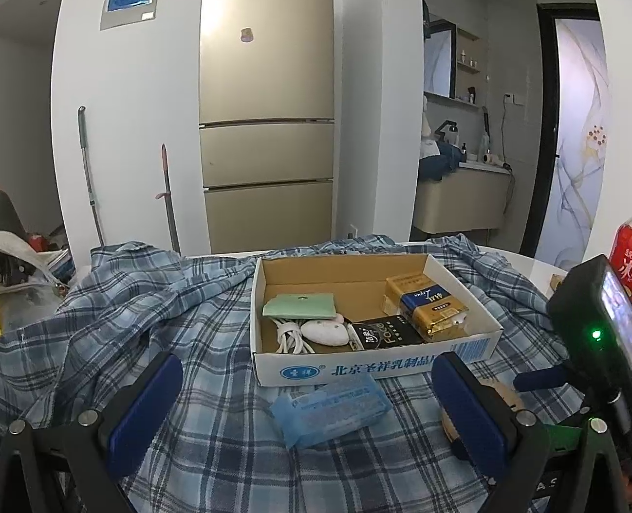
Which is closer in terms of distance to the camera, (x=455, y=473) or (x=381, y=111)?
(x=455, y=473)

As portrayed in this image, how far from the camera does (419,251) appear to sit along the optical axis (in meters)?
0.472

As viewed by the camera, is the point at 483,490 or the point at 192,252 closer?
the point at 483,490

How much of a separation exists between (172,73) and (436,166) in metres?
1.447

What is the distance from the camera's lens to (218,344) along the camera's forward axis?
0.286 metres

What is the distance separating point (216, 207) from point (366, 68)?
0.999 metres

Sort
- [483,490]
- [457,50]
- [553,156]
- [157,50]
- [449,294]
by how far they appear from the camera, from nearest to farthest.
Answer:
1. [483,490]
2. [449,294]
3. [157,50]
4. [553,156]
5. [457,50]

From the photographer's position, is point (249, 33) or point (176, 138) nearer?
point (249, 33)

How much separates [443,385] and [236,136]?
3.641 feet

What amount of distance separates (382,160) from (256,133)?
1.994 ft

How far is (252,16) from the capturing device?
2.740 ft

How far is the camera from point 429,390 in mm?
237

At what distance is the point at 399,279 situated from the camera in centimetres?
33.1

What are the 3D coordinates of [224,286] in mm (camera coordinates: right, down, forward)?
(-119, 39, 377)

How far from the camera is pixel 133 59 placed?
109.8 cm

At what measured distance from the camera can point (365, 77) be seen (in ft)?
4.233

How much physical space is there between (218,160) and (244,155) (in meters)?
0.100

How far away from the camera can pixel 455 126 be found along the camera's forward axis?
160.7cm

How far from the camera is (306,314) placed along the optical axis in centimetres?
28.0

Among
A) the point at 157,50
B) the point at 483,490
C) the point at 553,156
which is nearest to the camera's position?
the point at 483,490

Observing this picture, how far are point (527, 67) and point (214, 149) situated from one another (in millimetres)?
2110

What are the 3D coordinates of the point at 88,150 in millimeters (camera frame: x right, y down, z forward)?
(-1231, -591, 1206)

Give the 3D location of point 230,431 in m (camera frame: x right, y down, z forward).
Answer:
(-0.065, 0.133, 0.194)
